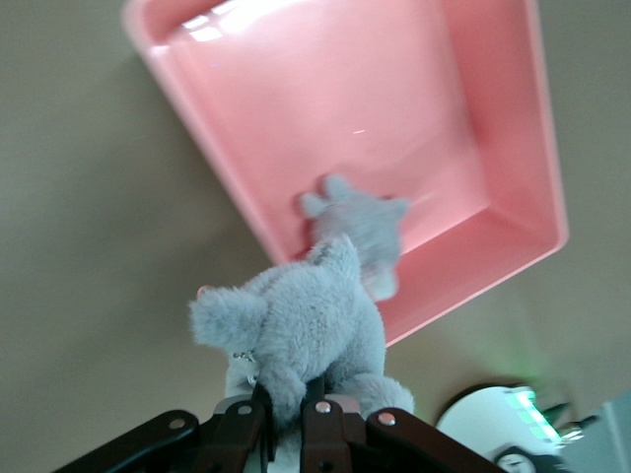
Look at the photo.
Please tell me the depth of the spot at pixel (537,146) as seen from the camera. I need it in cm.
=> 32.0 cm
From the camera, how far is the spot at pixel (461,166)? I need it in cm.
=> 40.7 cm
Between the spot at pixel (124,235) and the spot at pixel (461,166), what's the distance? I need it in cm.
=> 34.4 cm
